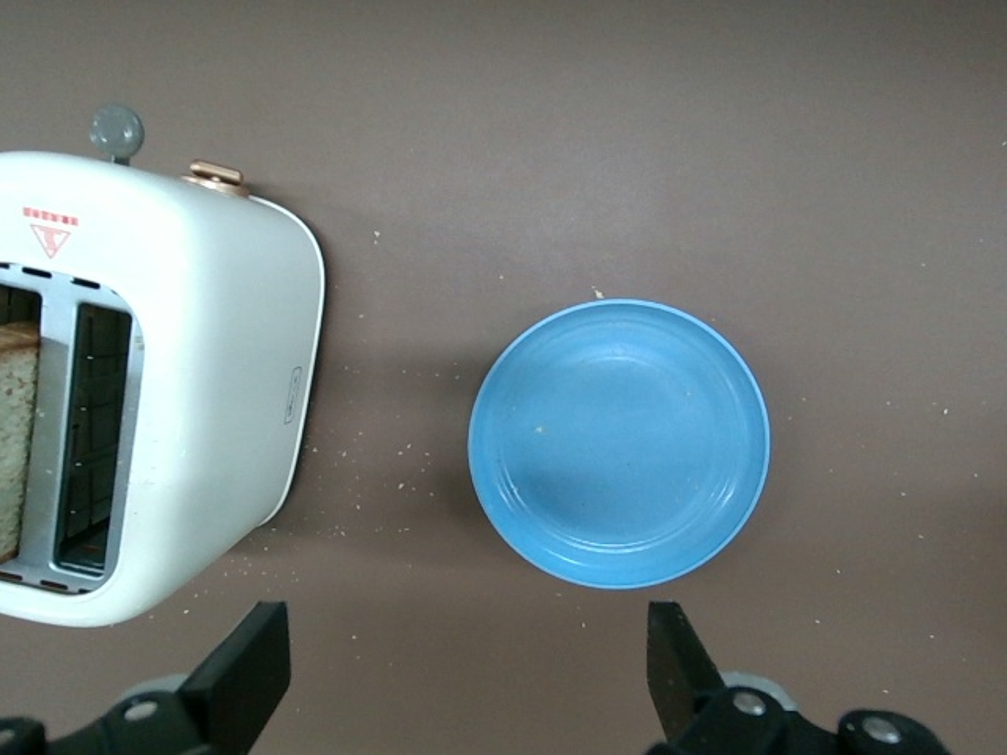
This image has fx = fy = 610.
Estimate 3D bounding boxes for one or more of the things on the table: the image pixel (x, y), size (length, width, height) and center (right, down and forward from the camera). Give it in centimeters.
- blue plate: [614, 444]; [19.4, 19.3, 2.1]; [7.7, 4.6, 41.8] cm

